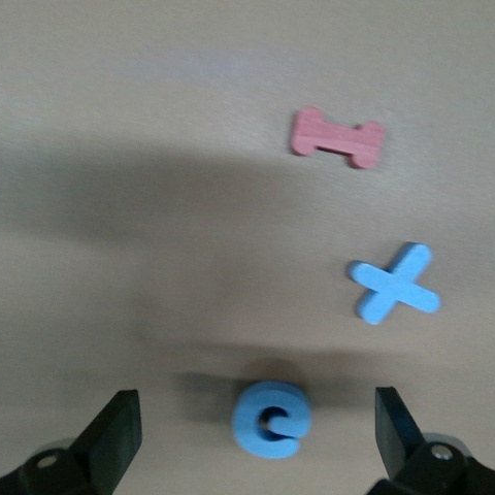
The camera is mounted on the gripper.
**The blue round letter: how wide? Answer in a sentence.**
A gripper closing on the blue round letter needs an opening of about 1.3 inches.

**How far off is the blue round letter from whoever took this picture? Answer in a sentence.**
The range from the camera to the blue round letter is 6.4 inches.

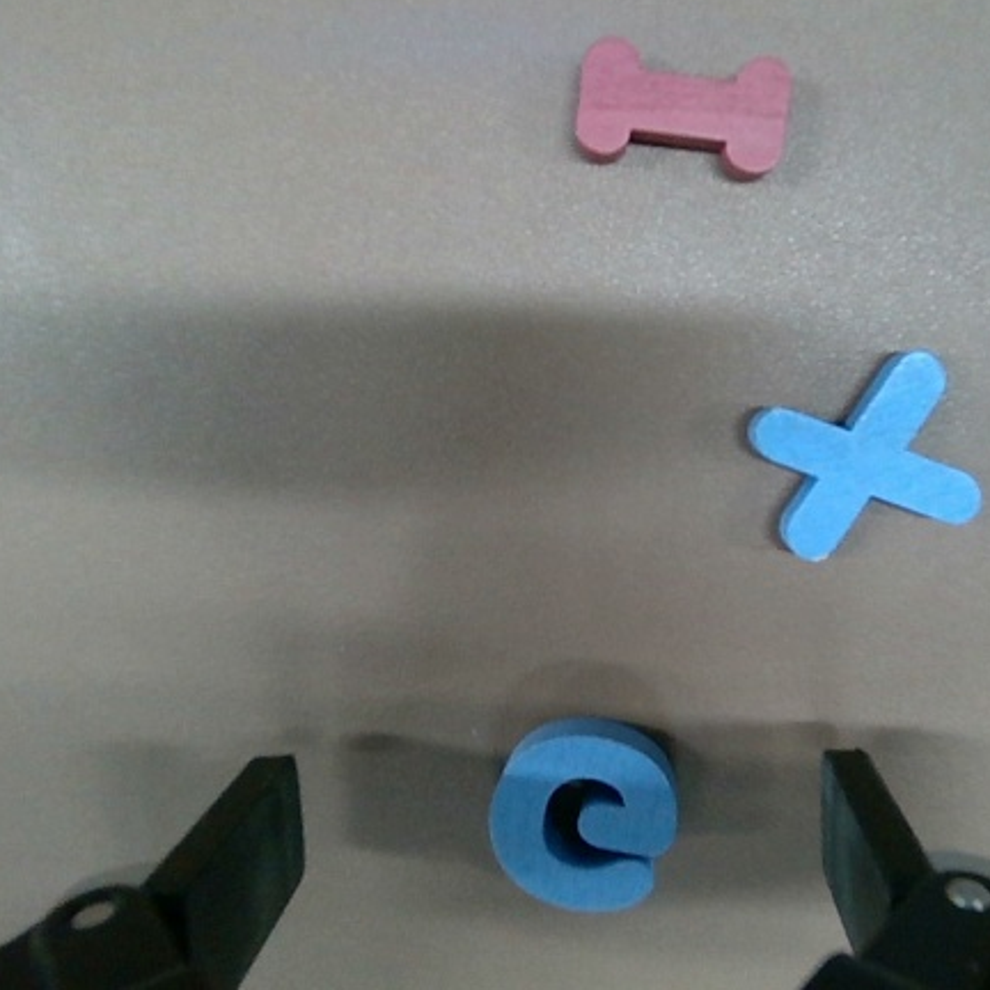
**The blue c-shaped letter at [587, 812]: how wide? Answer in a sentence.**
A gripper closing on the blue c-shaped letter at [587, 812] needs an opening of about 1.2 inches.

**How far off is the blue c-shaped letter at [587, 812] from whoever took this picture? Answer in a sentence.**
The range from the camera to the blue c-shaped letter at [587, 812] is 5.8 inches.

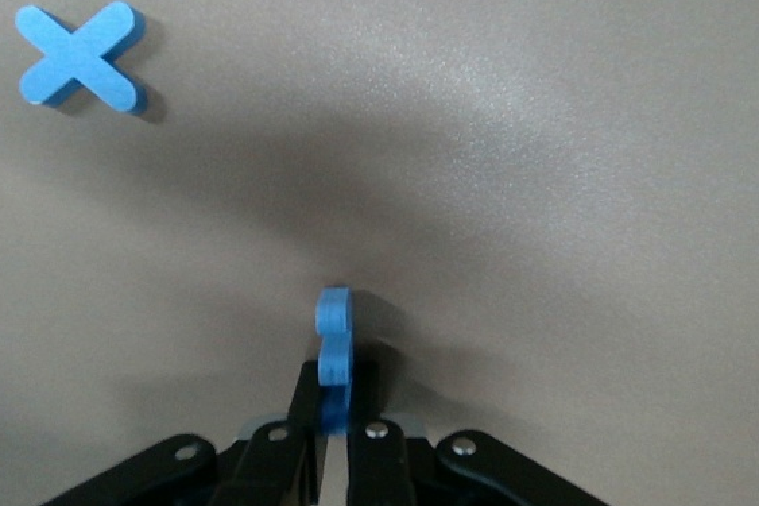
**How far off is the small blue letter from whoever took this picture? Answer in a sentence.**
The range from the camera to the small blue letter is 5.5 inches.

